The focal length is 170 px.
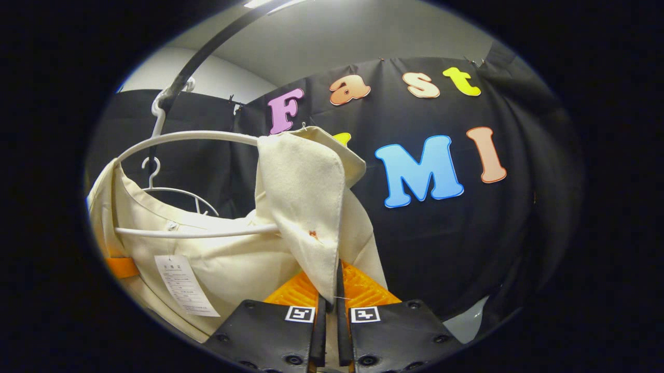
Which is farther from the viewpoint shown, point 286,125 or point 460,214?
point 286,125

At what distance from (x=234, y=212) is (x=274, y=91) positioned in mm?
964

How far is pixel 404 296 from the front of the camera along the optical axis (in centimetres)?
65.9

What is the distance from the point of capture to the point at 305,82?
2.740 feet

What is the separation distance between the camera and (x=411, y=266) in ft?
2.158

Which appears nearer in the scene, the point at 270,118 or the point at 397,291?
the point at 397,291

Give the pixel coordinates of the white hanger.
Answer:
(190, 135)

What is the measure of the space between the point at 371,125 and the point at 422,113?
0.894ft

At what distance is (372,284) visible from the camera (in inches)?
3.57

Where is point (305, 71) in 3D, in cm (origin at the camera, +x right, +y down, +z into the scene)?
(-43.3, -211.7, 192.6)

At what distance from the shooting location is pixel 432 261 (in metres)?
0.622

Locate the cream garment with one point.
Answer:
(305, 191)

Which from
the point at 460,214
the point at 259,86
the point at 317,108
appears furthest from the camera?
the point at 259,86

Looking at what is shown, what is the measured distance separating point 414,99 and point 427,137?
242mm

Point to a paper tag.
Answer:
(183, 285)

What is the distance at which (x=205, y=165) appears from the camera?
0.841 meters

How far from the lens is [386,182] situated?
70.1cm

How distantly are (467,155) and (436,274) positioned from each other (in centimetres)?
67.0

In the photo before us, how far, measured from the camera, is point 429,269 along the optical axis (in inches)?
24.63

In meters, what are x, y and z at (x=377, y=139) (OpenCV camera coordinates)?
(0.201, -0.269, 0.712)
